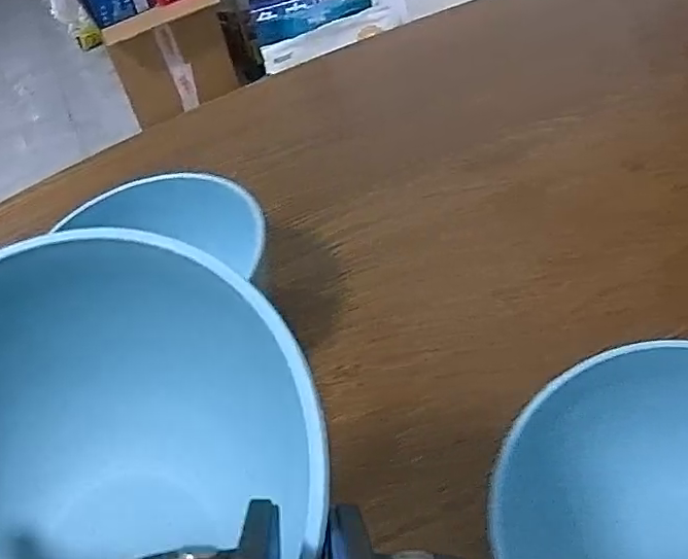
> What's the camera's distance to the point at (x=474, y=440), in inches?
14.7 in
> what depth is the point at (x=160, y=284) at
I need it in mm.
183 mm
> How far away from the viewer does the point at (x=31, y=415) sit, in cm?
19.6 cm
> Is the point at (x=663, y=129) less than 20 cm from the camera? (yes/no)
no
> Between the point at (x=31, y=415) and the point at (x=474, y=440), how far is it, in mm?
236 mm
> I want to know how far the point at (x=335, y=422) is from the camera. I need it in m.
0.396 m
